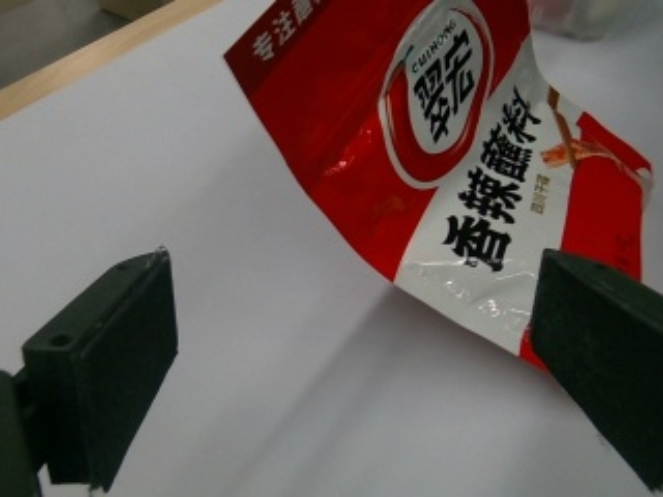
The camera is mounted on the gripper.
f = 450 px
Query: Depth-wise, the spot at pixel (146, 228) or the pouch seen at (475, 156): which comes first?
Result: pouch seen at (475, 156)
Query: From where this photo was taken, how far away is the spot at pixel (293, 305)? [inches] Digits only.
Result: 8.9
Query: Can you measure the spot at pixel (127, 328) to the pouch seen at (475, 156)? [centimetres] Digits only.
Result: 17.9
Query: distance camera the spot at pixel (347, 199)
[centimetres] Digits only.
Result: 16.5
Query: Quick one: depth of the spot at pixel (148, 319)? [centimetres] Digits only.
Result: 8.3
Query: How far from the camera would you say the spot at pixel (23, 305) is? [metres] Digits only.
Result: 0.228
